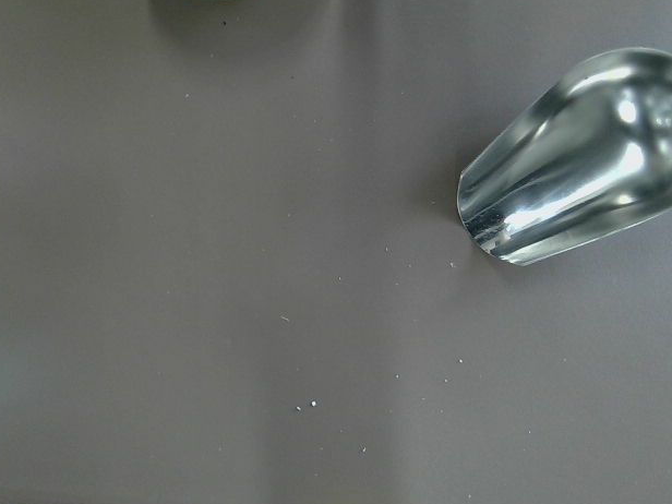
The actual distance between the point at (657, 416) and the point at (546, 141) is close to 7.2 inches.
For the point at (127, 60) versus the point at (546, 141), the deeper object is the point at (127, 60).
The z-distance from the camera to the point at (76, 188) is 14.7 inches.
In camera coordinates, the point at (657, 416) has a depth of 12.2 inches.
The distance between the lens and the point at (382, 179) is 13.4 inches.
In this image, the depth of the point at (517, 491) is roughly 12.6 inches.
